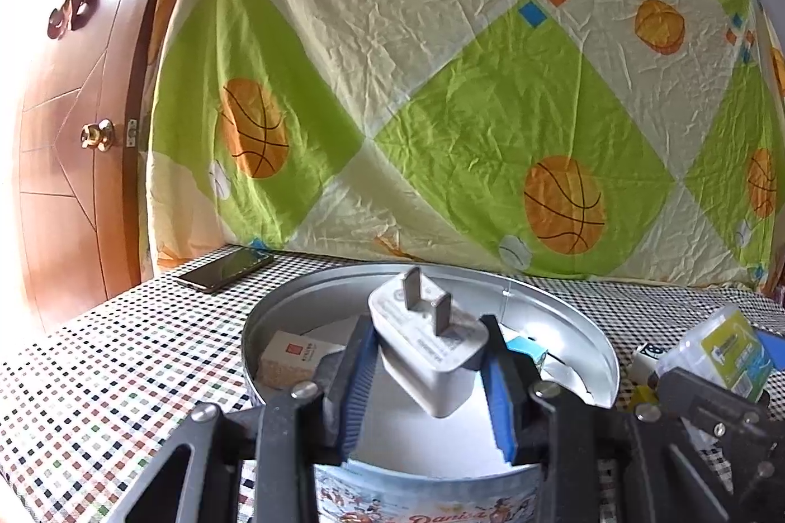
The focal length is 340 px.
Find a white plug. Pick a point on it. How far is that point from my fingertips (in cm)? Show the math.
Where the fingertips would meet: pixel (425, 327), depth ≈ 13.1 cm
White plug: pixel (430, 336), depth ≈ 9.7 cm
Ahead = object depth - fingertip depth = 9.7 - 13.1 = -3.4 cm
Right of the fingertips ≈ 0.2 cm
Down from the fingertips ≈ -0.6 cm
Straight-line distance = sqrt(ahead^2 + right^2 + down^2) = sqrt((-3.4)^2 + 0.2^2 + (-0.6)^2) = 3.5 cm
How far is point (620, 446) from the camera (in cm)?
6.0
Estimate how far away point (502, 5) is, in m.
0.440
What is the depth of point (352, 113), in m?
0.494
